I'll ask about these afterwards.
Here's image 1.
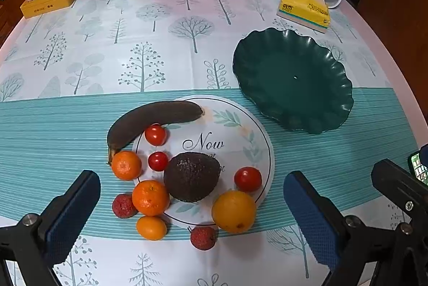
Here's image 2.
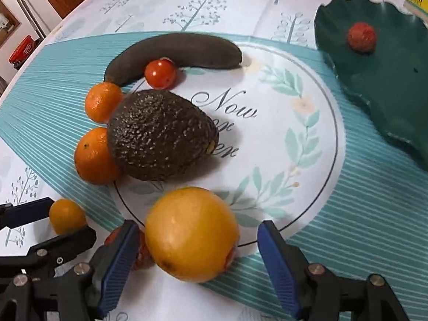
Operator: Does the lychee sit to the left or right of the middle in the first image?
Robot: Left.
